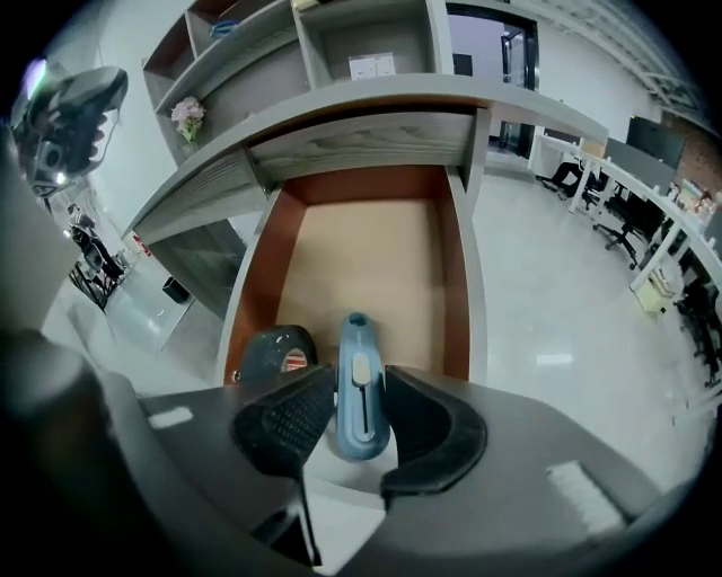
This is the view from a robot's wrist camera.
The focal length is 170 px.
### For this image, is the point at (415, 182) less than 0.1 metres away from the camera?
No

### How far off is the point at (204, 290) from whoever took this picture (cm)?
About 48.3 centimetres

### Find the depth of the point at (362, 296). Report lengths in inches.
About 6.3 inches

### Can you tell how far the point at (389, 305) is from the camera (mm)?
About 152 millimetres

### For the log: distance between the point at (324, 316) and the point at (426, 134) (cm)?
About 18.1 centimetres

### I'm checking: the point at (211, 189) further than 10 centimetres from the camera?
Yes

